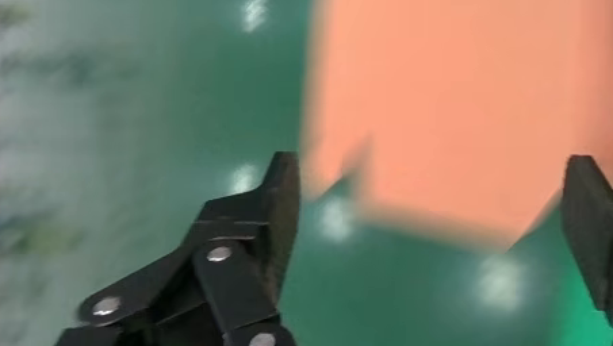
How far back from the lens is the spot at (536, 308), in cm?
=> Around 39.9 cm
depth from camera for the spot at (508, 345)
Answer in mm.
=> Around 423 mm
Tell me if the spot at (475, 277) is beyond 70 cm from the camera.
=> No
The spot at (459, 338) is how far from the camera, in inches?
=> Around 18.4 in
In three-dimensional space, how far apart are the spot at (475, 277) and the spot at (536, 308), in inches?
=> Around 2.3 in
